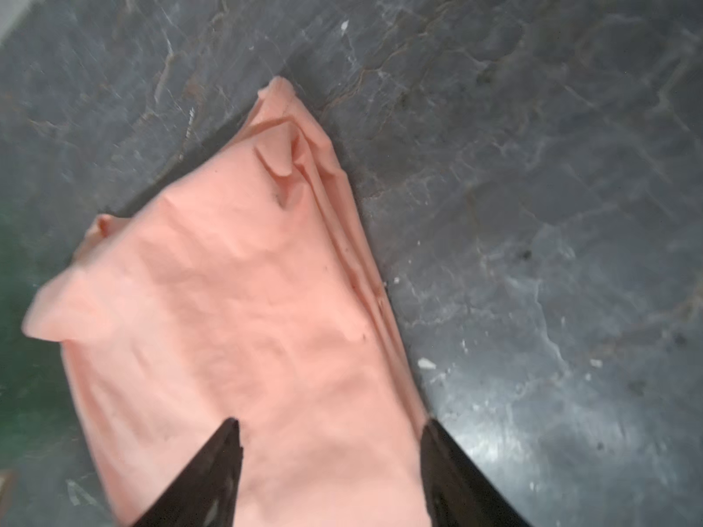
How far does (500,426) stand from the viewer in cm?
15.7

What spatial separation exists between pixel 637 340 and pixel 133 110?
0.32 meters

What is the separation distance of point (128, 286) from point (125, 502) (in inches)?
5.83

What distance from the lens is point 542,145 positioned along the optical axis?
141 millimetres

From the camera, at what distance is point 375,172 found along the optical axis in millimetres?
162

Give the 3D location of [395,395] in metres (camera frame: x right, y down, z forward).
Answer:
(0.022, 0.063, 0.152)

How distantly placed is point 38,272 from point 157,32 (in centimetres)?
22.8

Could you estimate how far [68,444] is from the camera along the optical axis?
26.3 cm

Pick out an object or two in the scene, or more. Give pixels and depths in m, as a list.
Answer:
- cloth (225,297): 0.166 m

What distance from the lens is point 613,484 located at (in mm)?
146

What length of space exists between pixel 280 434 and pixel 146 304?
0.347 feet

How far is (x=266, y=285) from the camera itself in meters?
0.16

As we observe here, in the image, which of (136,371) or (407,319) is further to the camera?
(136,371)

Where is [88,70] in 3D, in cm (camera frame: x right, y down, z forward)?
(-20.1, -13.8, 21.2)

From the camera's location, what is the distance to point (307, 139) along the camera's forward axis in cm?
15.5

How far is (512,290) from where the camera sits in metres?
0.15
